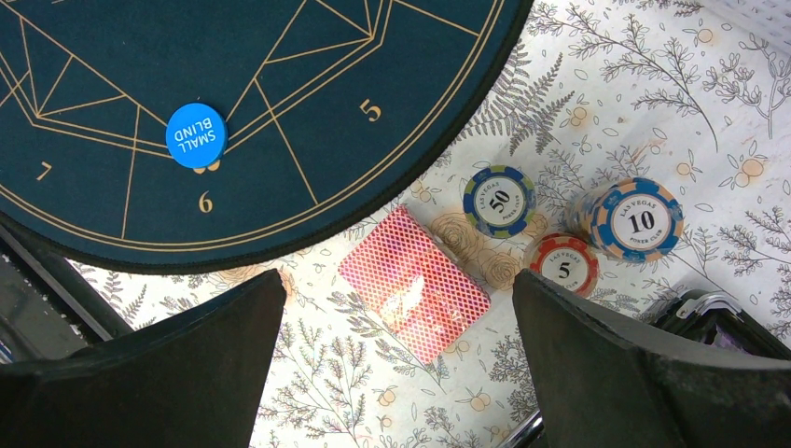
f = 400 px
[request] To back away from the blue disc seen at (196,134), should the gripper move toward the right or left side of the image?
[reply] right
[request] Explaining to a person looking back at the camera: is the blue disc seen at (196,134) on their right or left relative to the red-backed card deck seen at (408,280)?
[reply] right
